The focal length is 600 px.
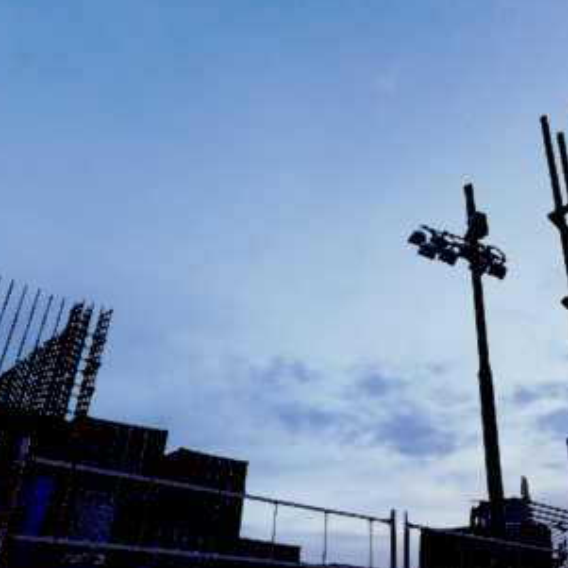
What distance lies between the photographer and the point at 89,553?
44.2 ft

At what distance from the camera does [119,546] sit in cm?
460

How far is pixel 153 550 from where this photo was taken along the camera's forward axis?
186 inches

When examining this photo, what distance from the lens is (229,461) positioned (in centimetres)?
2033

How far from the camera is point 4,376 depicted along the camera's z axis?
52.6 ft

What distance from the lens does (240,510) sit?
65.4ft

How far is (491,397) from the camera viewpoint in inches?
535
